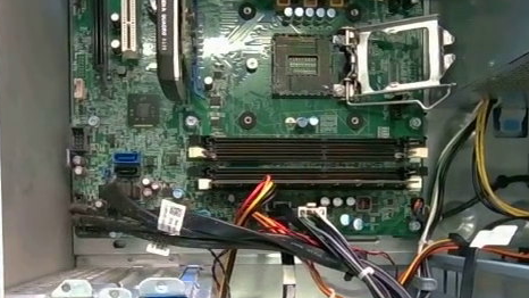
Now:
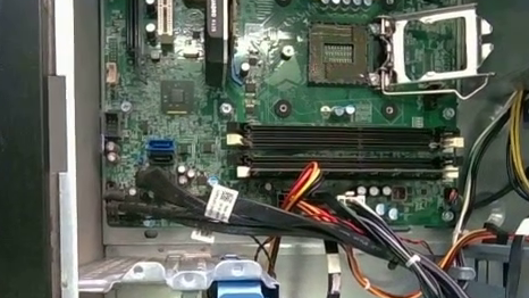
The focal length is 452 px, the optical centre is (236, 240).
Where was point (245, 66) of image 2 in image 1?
[208, 80]
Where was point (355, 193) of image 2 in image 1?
[318, 204]
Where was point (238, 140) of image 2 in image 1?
[201, 153]
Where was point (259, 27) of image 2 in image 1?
[223, 41]
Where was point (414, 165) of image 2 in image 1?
[378, 176]
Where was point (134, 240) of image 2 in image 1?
[104, 250]
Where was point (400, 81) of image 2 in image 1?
[364, 92]
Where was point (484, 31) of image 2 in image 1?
[446, 41]
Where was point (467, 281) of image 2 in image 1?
[429, 292]
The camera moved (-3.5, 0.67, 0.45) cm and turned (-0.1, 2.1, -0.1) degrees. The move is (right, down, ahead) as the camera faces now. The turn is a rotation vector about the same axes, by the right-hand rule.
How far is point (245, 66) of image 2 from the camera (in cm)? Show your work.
In image 1: (208, 80)
Lens distortion: small
Without the rotation = (208, 80) rotated by (0.1, -2.1, 0.1) degrees = (192, 79)
Disparity in x = 192 - 245 = -53 px
Pixels from centre = 192 - 236 = -44 px
Depth = (focal length · move right - pixels from centre · move ahead) / disparity = (452 · (-3.5) - (-44) · 0.45) / (-53) = (-1582 - (-19.8)) / (-53) = -1562.2 / (-53) = 29.5 cm
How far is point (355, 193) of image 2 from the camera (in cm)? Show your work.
In image 1: (318, 204)
Lens distortion: small
Without the rotation = (318, 204) rotated by (0.1, -2.1, 0.1) degrees = (301, 204)
Disparity in x = 301 - 355 = -54 px
Pixels from centre = 301 - 236 = 65 px
Depth = (focal length · move right - pixels from centre · move ahead) / disparity = (452 · (-3.5) - 65 · 0.45) / (-54) = (-1582 - 29.25) / (-54) = -1611.25 / (-54) = 29.8 cm
